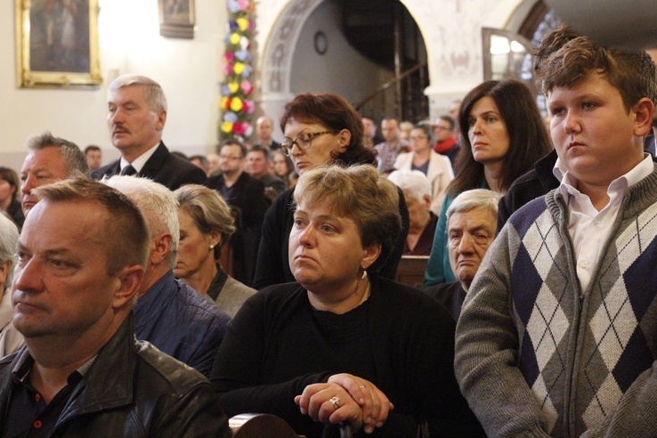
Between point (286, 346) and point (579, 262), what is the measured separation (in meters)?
0.77

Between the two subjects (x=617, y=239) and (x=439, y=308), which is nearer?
(x=617, y=239)

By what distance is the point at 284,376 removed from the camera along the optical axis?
2.20 m

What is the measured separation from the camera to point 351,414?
6.40 ft

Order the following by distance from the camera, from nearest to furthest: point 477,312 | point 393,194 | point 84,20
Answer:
point 477,312 < point 393,194 < point 84,20

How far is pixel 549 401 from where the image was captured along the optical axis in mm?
1824

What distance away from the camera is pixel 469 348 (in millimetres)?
1982

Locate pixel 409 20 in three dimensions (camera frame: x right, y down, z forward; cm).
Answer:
(139, -341, 1536)

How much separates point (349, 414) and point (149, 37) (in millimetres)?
10463

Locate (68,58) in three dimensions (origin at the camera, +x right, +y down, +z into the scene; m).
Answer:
(-3.18, -1.96, 10.88)

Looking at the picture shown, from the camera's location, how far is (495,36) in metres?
9.55

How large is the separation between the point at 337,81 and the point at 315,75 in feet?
2.52

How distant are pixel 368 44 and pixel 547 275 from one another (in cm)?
1447

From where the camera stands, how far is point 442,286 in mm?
2904

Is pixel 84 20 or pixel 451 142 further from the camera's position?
pixel 84 20

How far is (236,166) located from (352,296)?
17.6 feet

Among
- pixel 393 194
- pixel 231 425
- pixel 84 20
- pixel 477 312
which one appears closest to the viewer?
pixel 231 425

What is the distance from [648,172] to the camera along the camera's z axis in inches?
73.0

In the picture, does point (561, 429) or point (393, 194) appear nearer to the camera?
point (561, 429)

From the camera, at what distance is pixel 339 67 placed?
1541cm

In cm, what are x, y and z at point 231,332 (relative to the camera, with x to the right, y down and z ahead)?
(-25, 29, 226)

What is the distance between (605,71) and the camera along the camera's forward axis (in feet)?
5.87

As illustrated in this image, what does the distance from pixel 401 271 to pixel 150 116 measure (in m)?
1.35
